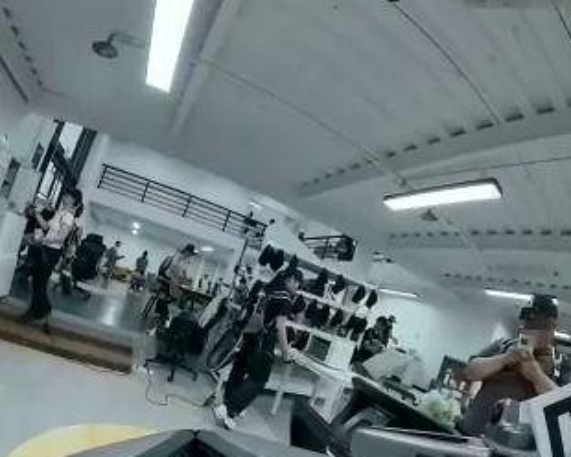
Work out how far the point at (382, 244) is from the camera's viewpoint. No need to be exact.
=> 4.61 metres
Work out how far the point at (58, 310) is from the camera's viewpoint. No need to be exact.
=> 2.40 metres
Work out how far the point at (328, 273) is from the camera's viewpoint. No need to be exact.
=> 3.48 metres
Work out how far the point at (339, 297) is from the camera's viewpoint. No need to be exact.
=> 3.64 metres
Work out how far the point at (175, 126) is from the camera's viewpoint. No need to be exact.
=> 2.76 metres
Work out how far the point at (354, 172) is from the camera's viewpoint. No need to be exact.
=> 3.13 metres
